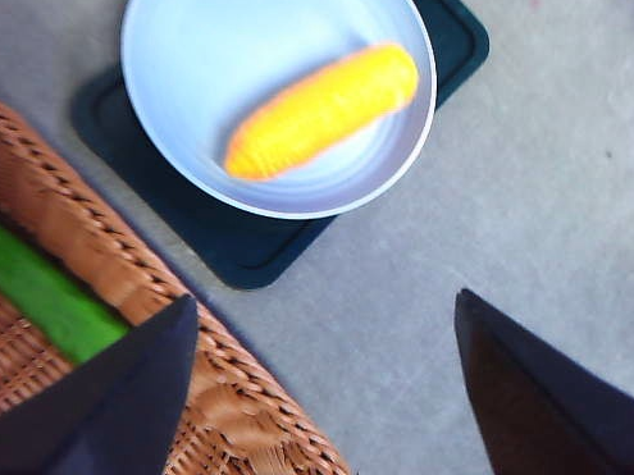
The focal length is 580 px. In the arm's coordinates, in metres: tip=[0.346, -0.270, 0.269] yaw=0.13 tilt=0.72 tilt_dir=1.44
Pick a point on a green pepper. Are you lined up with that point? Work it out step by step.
Green pepper: pixel (72, 318)
Spot straight below the gripper: (250, 345)
Gap right in the picture ≈ -0.088 m
Gap up in the picture ≈ 0.014 m
Picture right, in the arm's axes = (cos(yaw), sin(yaw)) = (cos(0.13), sin(0.13)) = (0.992, 0.130)
Picture up, in the arm's axes = (-sin(yaw), cos(yaw)) = (-0.130, 0.992)
Move = gap right × picture right + gap up × picture up = -0.088 × (0.992, 0.130) + 0.014 × (-0.130, 0.992) = (-0.089, 0.002) m
Target = tip + move = (0.346, -0.270) + (-0.089, 0.002) = (0.257, -0.268) m
Length of the move = √((-0.089)² + 0.002²) = 0.089 m
Lined up (within 0.02 m)? 0.089 ≥ 0.02, so no
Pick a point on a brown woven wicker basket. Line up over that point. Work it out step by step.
Brown woven wicker basket: pixel (243, 426)
Spot straight below the gripper: (250, 345)
Gap right in the picture ≈ 0.001 m
Gap up in the picture ≈ -0.039 m
Picture right, in the arm's axes = (cos(yaw), sin(yaw)) = (cos(0.13), sin(0.13)) = (0.992, 0.130)
Picture up, in the arm's axes = (-sin(yaw), cos(yaw)) = (-0.130, 0.992)
Move = gap right × picture right + gap up × picture up = 0.001 × (0.992, 0.130) + (-0.039) × (-0.130, 0.992) = (0.006, -0.039) m
Target = tip + move = (0.346, -0.270) + (0.006, -0.039) = (0.352, -0.309) m
Length of the move = √(0.006² + (-0.039)²) = 0.039 m
Lined up before the move (within 0.02 m)? 0.039 ≥ 0.02, so no
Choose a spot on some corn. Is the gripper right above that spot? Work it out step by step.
Corn: pixel (311, 115)
Spot straight below the gripper: (250, 345)
Gap right in the picture ≈ 0.036 m
Gap up in the picture ≈ 0.144 m
Picture right, in the arm's axes = (cos(yaw), sin(yaw)) = (cos(0.13), sin(0.13)) = (0.992, 0.130)
Picture up, in the arm's axes = (-sin(yaw), cos(yaw)) = (-0.130, 0.992)
Move = gap right × picture right + gap up × picture up = 0.036 × (0.992, 0.130) + 0.144 × (-0.130, 0.992) = (0.017, 0.148) m
Target = tip + move = (0.346, -0.270) + (0.017, 0.148) = (0.363, -0.122) m
Length of the move = √(0.017² + 0.148²) = 0.149 m
Lined up (within 0.02 m)? 0.149 ≥ 0.02, so no
